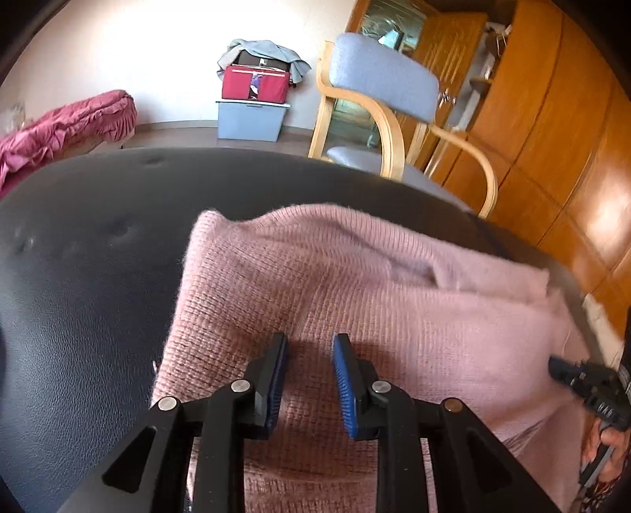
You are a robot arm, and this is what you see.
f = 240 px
How far back from the lens is the spot at <377, 329>?
a. 6 cm
b. 13 cm
=> b. 13 cm
Would you say the spot at <290, 72> or the spot at <393, 294> is farther from the camera?
a. the spot at <393, 294>
b. the spot at <290, 72>
=> b. the spot at <290, 72>
Compute the norm of the vector from the spot at <290, 72> to the spot at <377, 329>.
a. 31 cm
b. 106 cm
c. 197 cm
d. 57 cm
=> c. 197 cm
Report the depth value at the spot at <181, 422>.
a. 3 cm
b. 6 cm
=> b. 6 cm
